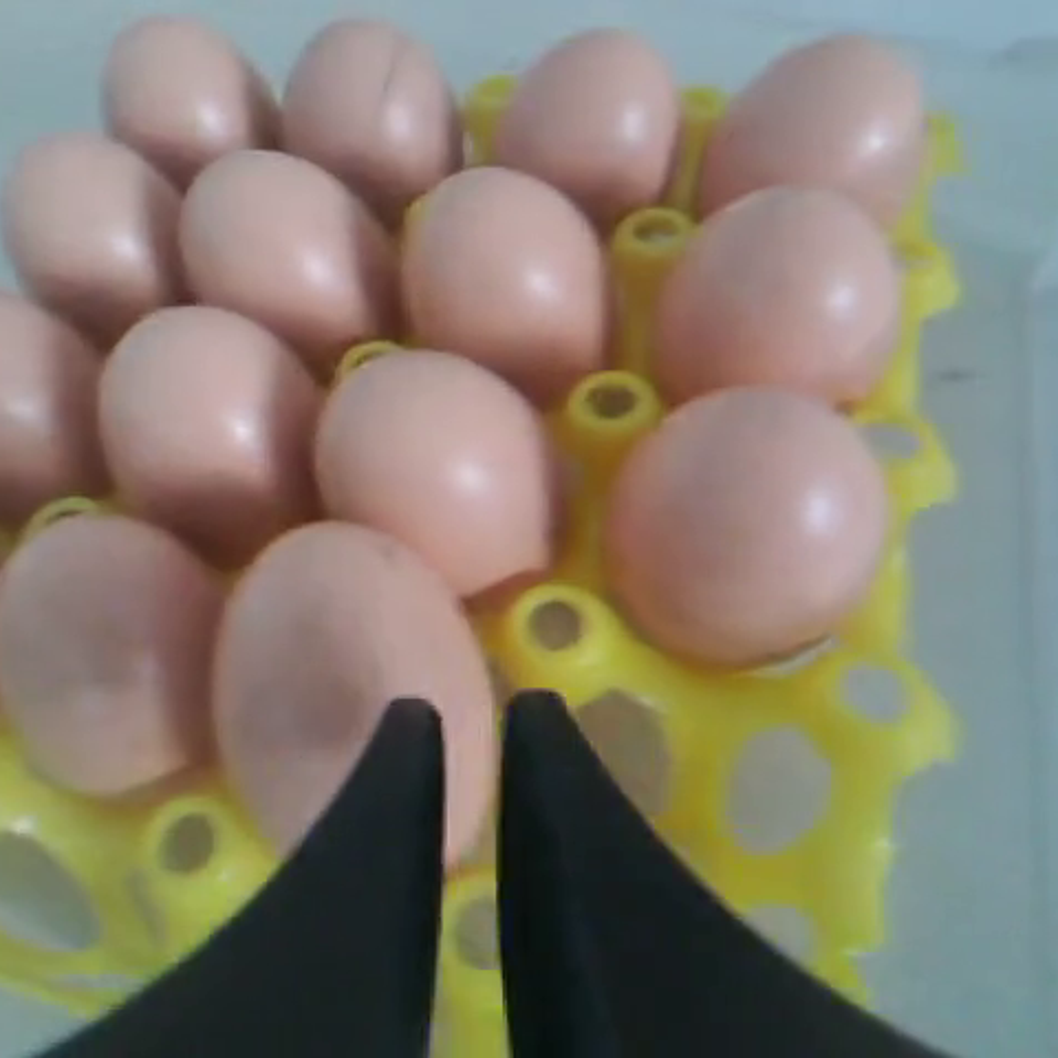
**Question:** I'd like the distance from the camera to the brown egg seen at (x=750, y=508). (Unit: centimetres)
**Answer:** roughly 16.2 centimetres

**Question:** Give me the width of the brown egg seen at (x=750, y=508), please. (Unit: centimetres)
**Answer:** roughly 4.2 centimetres

